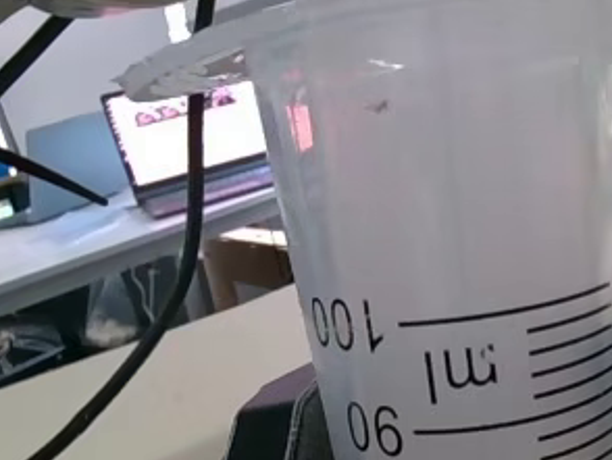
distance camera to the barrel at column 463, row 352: 0.069 meters.
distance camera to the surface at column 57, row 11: 0.244 meters.
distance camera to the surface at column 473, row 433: 0.070 meters.
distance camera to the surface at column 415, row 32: 0.069 meters.
